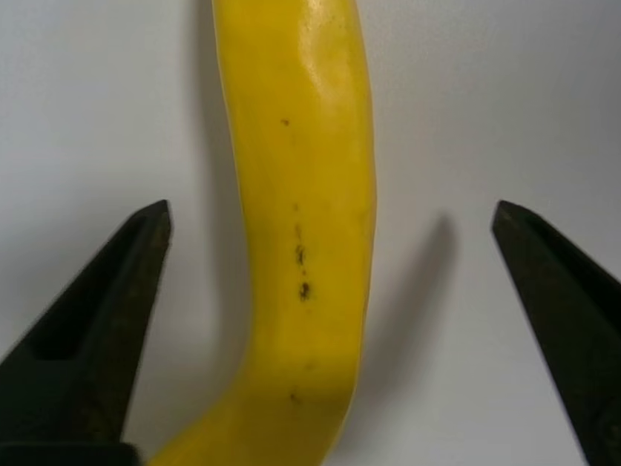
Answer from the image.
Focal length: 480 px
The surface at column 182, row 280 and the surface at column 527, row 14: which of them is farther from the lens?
surface at column 182, row 280
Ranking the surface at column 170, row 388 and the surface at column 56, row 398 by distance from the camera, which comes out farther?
surface at column 170, row 388
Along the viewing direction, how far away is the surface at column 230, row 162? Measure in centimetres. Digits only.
14
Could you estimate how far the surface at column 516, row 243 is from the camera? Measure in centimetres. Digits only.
12
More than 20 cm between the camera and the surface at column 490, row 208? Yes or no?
no
